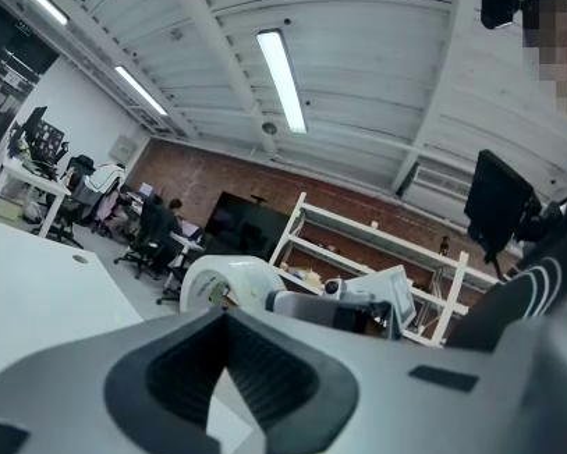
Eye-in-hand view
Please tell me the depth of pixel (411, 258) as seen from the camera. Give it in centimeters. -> 247.4 centimeters
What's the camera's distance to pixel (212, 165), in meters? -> 3.559 meters
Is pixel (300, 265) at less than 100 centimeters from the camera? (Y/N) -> N
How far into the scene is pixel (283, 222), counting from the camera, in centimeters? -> 266.5 centimeters
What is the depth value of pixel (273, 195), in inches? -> 124.9 inches
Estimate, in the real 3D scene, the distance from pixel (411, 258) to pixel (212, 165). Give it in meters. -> 3.375 meters
